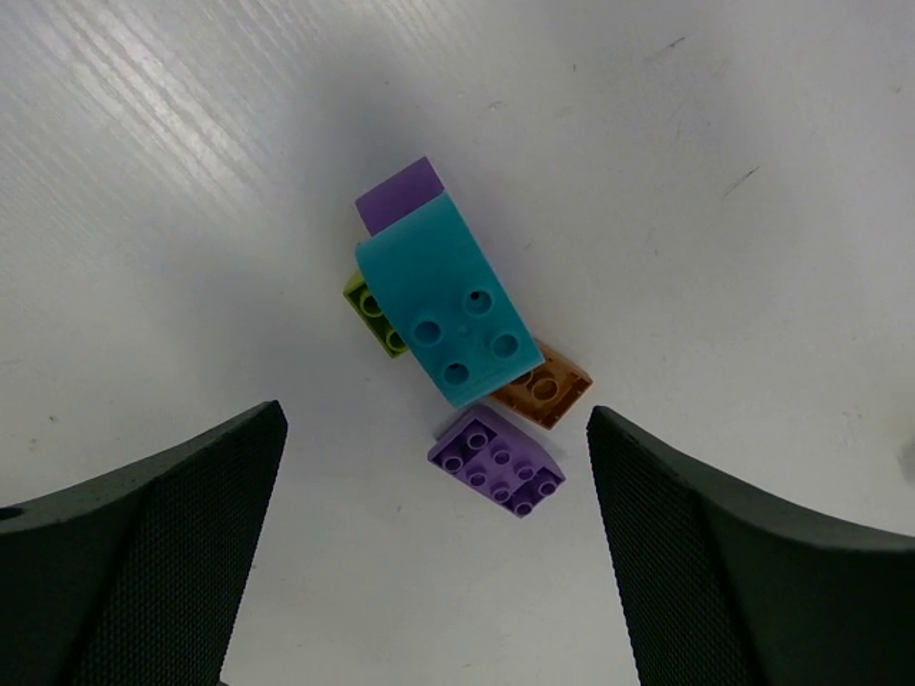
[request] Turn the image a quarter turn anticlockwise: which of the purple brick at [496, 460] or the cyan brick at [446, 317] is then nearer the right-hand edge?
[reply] the purple brick
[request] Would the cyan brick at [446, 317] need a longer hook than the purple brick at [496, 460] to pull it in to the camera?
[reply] no
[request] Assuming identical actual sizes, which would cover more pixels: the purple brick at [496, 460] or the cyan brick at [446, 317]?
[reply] the cyan brick
